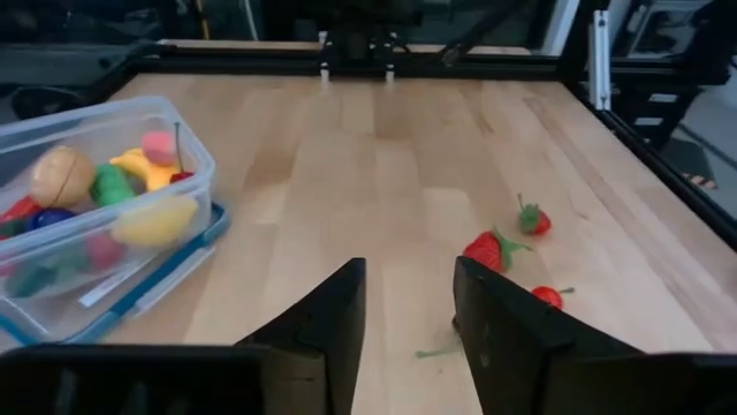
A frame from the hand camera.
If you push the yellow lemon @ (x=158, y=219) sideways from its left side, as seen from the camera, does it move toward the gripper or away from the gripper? toward the gripper
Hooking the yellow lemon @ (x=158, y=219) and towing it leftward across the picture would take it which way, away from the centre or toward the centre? away from the centre
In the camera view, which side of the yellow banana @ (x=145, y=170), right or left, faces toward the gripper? right
